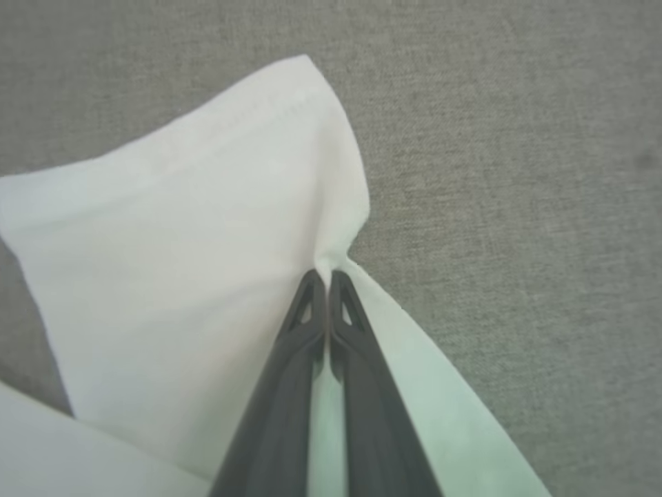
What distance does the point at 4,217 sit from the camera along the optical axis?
0.092 m

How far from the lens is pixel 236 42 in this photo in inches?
4.13

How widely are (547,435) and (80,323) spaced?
13.6cm

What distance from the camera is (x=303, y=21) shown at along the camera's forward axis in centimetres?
10.8

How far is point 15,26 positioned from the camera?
104 millimetres

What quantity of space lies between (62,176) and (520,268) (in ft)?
0.449

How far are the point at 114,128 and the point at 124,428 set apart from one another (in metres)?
0.088

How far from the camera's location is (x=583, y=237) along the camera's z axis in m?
0.102

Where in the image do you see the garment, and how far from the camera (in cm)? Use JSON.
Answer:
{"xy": [183, 241], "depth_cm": 9.8}

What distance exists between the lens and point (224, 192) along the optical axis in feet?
0.330

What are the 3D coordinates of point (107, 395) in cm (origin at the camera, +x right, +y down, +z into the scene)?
(-6.4, 4.3, 9.3)

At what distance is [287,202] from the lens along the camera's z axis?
10.1 centimetres

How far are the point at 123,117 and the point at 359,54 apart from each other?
75 mm

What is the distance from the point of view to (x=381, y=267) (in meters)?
0.097

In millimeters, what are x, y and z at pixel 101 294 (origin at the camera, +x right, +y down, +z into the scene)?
(-67, 13, 94)
